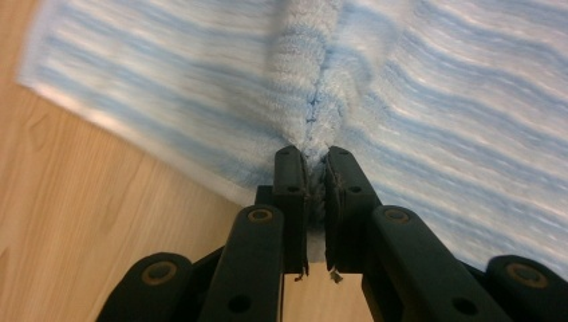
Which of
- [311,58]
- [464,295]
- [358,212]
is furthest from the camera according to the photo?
[311,58]

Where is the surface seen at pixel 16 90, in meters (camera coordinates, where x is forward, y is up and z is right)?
(0.176, 0.043, -0.163)

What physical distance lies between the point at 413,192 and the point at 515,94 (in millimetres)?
68

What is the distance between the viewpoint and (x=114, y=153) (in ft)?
0.564

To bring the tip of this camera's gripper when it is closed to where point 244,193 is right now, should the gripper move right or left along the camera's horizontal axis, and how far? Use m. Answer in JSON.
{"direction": "left", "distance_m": 0.031}

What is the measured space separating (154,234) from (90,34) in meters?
0.122

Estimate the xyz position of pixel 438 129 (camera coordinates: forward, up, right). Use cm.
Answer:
(14.4, 1.6, 7.7)

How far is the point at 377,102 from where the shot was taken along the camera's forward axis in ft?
0.475

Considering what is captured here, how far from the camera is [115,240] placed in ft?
0.570

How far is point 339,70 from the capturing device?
0.435ft

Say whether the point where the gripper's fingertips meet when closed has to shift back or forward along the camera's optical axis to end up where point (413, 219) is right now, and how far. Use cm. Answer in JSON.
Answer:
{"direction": "back", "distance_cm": 4.3}

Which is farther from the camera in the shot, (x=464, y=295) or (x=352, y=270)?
(x=352, y=270)

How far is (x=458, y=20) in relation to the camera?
14.0 cm

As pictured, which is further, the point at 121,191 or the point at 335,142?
the point at 121,191

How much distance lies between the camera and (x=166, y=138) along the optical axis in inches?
6.54

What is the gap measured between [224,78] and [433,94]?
0.108m

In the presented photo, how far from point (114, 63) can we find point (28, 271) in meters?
0.139

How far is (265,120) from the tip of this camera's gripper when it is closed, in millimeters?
46

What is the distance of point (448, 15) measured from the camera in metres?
0.140

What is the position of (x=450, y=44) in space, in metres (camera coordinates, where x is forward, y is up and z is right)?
(0.139, 0.056, 0.080)

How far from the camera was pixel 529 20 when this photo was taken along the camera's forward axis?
0.485 ft

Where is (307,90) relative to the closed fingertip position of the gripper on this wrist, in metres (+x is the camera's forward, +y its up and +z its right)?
(0.018, 0.039, 0.001)

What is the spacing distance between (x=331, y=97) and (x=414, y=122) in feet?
0.153

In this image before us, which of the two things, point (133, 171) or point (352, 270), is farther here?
point (133, 171)

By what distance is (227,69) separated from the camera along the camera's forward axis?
15.6cm

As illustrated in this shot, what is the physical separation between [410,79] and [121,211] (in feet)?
0.581

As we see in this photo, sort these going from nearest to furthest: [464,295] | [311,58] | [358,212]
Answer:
[464,295]
[358,212]
[311,58]
